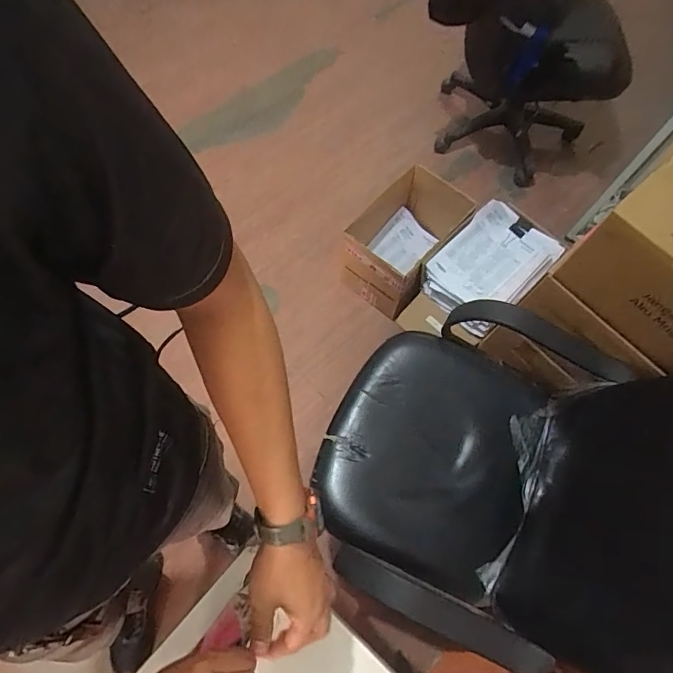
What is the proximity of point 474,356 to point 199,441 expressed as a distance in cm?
75.2

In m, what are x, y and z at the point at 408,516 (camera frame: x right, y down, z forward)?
(0.157, 0.391, 0.995)

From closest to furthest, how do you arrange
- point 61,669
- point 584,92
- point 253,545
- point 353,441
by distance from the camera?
point 253,545
point 353,441
point 61,669
point 584,92

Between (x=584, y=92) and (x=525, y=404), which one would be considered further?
(x=584, y=92)

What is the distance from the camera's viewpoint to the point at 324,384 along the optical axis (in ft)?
5.04

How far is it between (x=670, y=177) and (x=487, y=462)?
647 millimetres

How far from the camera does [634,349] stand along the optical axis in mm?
862

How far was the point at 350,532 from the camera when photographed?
98.0 cm

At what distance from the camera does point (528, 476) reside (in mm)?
1042

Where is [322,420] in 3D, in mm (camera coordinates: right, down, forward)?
(-46, 275, 1507)

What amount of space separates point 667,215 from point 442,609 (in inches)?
29.02

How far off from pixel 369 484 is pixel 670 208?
29.81 inches

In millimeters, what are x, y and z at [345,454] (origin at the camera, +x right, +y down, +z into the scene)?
(19, 262, 1014)

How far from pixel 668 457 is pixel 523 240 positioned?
29.04 inches

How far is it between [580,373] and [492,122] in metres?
1.30

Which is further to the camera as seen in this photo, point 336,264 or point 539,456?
point 336,264

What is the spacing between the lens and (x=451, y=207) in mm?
1451

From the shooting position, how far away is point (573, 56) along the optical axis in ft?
4.54

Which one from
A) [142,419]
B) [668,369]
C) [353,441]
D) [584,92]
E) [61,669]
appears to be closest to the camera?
[142,419]

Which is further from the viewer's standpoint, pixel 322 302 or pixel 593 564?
pixel 322 302

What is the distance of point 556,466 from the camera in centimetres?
95.6

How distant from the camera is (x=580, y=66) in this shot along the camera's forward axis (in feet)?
4.63

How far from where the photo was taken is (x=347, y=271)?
5.093 ft
